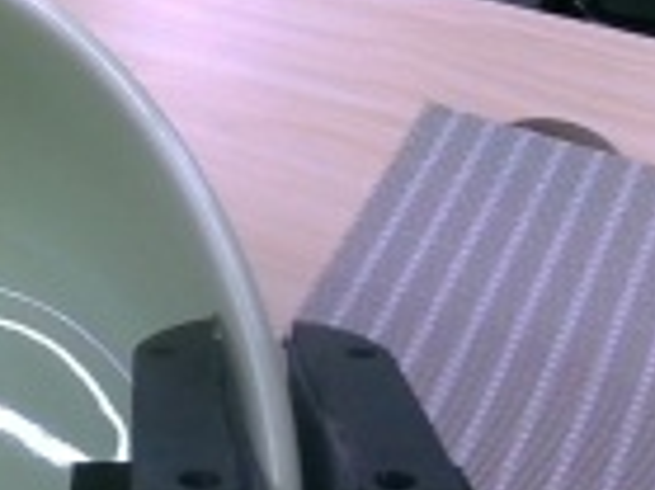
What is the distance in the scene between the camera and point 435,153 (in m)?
0.376

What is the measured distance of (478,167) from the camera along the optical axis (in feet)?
1.219

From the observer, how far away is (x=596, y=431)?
29.9cm

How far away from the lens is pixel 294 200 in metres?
0.359

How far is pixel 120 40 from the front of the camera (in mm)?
420

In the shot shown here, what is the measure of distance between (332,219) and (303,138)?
42 millimetres

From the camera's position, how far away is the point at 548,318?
326mm

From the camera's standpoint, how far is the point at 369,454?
8.0cm

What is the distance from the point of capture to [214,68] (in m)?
0.408

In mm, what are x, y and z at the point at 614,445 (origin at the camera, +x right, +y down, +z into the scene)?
(78, 56, 296)

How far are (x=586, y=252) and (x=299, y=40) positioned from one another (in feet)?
0.483

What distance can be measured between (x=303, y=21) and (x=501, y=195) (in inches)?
4.77

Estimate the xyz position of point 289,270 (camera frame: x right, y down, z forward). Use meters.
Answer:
(-0.013, 0.009, 0.337)

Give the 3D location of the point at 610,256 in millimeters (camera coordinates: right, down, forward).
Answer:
(88, 5, 344)

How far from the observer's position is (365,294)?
33.0 cm
